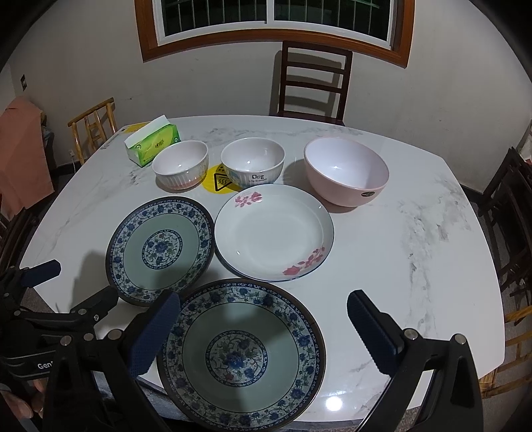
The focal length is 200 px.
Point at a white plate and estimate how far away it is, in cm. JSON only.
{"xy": [274, 233], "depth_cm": 31.4}
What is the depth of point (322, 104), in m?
0.975
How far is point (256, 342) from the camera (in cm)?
21.6
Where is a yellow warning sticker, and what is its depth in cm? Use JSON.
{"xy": [216, 182], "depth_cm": 38.8}
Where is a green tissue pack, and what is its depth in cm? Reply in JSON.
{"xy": [159, 134], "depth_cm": 42.9}
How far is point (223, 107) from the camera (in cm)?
105.2
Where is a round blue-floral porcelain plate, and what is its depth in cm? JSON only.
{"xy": [161, 248], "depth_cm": 29.4}
